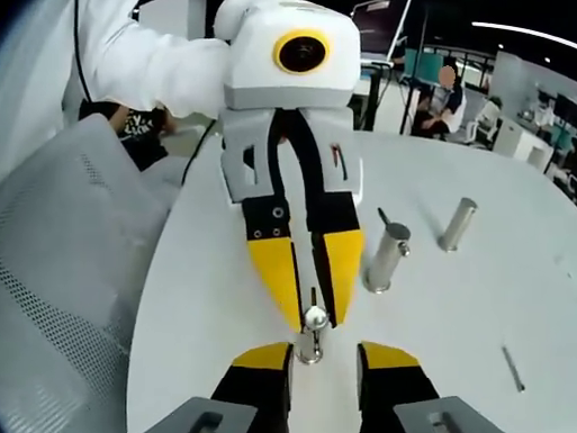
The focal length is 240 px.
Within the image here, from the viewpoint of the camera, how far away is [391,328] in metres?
0.160

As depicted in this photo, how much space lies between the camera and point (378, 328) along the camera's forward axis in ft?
0.528

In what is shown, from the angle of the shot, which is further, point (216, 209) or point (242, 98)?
point (216, 209)

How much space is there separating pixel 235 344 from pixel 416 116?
2.363m

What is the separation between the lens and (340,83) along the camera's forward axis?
0.117m

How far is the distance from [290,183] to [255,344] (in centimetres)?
22.1

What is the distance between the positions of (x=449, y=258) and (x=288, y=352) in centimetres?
21.5

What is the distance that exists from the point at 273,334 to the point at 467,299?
0.605 feet

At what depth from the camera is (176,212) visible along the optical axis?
28.1 cm

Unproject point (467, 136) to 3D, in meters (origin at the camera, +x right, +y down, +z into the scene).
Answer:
(1.753, -0.864, 1.814)

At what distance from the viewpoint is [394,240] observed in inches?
6.01

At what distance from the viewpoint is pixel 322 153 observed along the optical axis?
0.131 m

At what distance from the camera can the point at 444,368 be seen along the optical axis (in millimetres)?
126

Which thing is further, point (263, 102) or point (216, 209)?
point (216, 209)

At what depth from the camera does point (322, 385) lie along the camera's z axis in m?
0.130

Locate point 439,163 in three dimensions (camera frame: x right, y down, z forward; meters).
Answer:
(0.304, -0.117, 0.413)

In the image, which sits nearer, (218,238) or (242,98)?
(242,98)

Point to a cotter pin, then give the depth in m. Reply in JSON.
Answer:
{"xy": [384, 217], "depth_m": 0.176}
